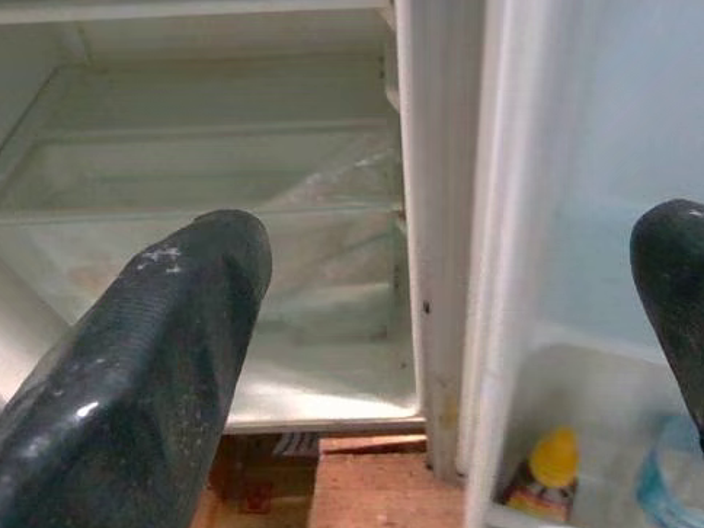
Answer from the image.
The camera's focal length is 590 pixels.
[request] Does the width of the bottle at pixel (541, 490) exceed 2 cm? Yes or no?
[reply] yes
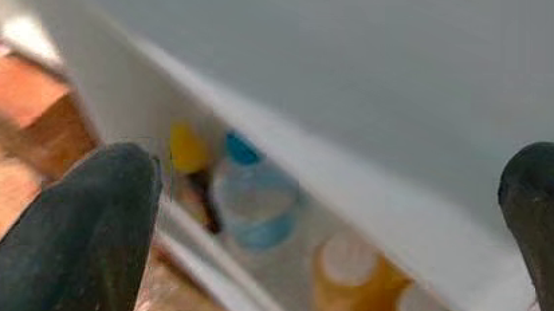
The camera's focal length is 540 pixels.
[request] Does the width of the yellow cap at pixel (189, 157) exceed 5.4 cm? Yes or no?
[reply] no
